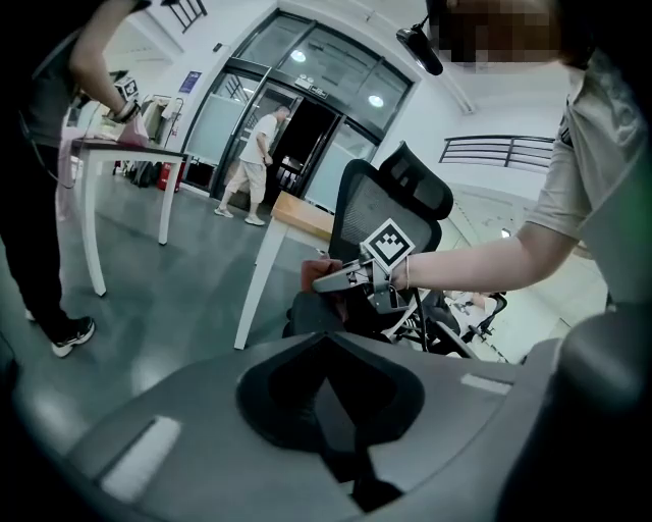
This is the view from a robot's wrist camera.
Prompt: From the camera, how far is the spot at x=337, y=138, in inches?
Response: 94.1 in

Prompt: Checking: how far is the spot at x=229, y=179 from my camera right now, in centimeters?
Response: 226.5 cm

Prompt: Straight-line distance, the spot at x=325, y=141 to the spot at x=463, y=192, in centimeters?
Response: 291.1 cm

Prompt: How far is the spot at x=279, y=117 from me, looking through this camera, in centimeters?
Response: 159.3 cm

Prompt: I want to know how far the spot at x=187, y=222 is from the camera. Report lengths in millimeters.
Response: 1345 mm

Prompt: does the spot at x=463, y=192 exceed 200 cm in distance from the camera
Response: yes

